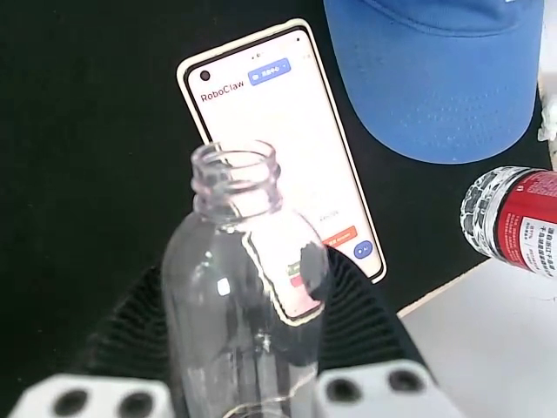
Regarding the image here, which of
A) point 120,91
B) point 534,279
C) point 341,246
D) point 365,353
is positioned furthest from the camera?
point 534,279

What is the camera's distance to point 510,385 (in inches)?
12.15

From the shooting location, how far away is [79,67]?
188mm

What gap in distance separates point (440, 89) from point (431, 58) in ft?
0.061

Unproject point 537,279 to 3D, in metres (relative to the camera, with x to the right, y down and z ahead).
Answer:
(0.199, 0.057, 0.299)

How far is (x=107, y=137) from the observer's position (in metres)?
0.197

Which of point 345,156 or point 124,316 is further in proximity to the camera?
point 345,156

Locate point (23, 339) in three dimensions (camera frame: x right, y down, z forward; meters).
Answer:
(-0.129, 0.070, 0.205)

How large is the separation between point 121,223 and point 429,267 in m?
0.197

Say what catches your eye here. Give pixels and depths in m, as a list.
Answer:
- bottle (236, 252): 0.108 m
- blue cap (435, 70): 0.219 m
- phone (278, 114): 0.213 m

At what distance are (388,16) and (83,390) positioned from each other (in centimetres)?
20.6

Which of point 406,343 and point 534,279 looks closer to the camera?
point 406,343

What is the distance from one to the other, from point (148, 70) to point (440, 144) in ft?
0.553

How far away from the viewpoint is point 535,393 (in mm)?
317

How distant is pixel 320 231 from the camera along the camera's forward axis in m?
0.232

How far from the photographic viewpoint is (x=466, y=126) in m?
0.233

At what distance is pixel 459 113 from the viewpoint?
229mm

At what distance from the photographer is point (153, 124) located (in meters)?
0.201
